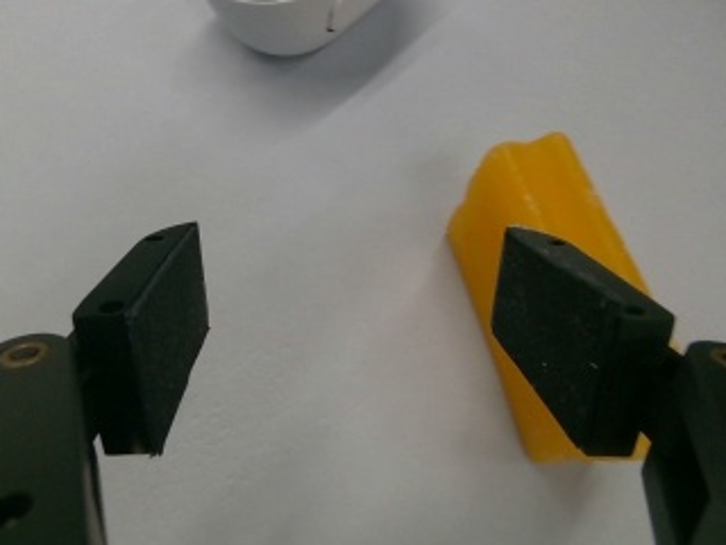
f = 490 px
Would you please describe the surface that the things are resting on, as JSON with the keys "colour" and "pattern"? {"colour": "pale grey-white", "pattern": "plain"}
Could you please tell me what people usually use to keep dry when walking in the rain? An umbrella or a raincoat.
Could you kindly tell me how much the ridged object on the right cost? I'm sorry, but I can't tell its price from a photo.
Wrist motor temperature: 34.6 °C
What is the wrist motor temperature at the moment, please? It is 34.6 °C.
what is distance between the point at 291,26 and the yellow block at 541,185
Measure in mm. Approximately 133 mm
What's the distance from my viewpoint to the spot at pixel 264,269 in mm? Approximately 221 mm
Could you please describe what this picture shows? Two black gripper fingers are held over a pale surface, with a yellow-orange ridged block beside and behind the right finger and part of a white rounded object at the top edge.
depth from camera for the yellow block at 541,185
Measure in mm. Approximately 176 mm
